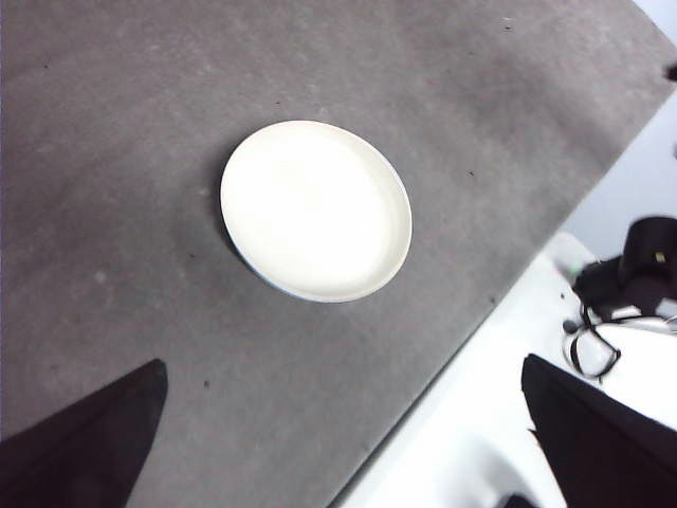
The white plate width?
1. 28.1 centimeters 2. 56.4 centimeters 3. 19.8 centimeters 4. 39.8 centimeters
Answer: 3.
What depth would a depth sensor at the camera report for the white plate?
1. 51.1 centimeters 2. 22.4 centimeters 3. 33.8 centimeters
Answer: 1.
